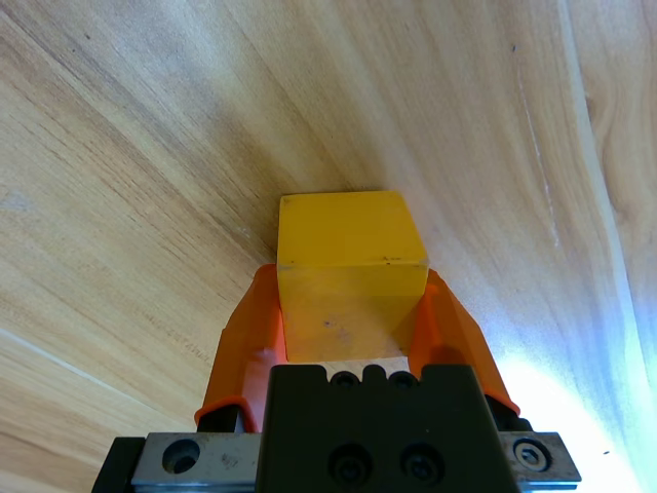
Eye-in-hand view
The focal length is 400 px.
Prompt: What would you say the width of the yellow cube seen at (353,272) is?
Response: My estimate is 4.2 centimetres.

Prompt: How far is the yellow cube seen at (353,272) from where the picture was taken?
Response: Around 11.0 centimetres.

